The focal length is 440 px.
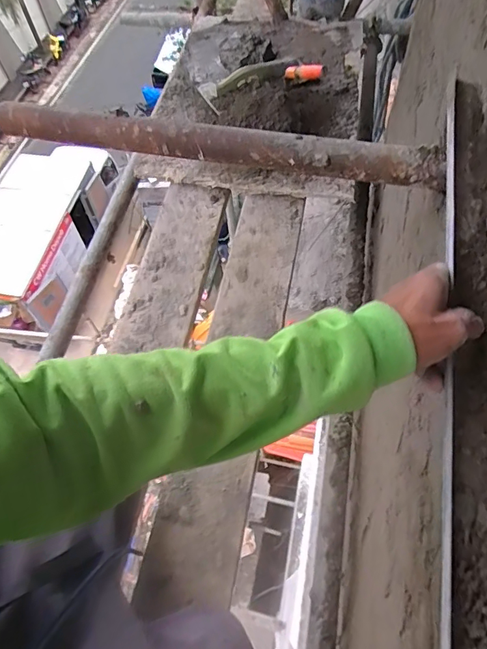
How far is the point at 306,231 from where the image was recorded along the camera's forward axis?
7.516 feet

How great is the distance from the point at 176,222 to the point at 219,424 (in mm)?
855

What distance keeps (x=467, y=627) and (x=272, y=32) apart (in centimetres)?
167.5

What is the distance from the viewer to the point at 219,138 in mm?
569

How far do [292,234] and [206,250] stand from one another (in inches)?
7.99

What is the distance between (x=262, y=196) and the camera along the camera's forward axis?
108.8 centimetres

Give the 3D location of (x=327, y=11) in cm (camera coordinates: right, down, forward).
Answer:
(27.7, -103.7, 145.9)

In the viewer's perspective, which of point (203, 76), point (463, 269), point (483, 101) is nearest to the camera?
point (463, 269)

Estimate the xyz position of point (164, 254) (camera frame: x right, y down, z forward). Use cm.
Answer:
(-18.7, -16.6, 104.6)

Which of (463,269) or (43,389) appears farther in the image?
(463,269)

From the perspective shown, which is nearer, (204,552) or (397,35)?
(204,552)

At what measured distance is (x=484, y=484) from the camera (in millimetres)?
285

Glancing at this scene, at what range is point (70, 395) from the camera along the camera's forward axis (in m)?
0.270

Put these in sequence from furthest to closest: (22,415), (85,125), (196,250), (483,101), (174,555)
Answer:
1. (196,250)
2. (174,555)
3. (85,125)
4. (483,101)
5. (22,415)

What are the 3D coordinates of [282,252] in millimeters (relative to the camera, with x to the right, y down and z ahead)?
(87, -163, 999)

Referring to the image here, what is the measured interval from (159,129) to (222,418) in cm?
45.1

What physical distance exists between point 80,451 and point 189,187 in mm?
954

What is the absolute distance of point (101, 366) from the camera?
0.290 m

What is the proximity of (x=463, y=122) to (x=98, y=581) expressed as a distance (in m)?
0.632

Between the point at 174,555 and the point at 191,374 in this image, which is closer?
the point at 191,374

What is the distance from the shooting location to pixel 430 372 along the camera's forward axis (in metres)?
0.323

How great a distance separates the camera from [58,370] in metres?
0.279

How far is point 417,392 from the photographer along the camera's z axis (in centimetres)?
52.3
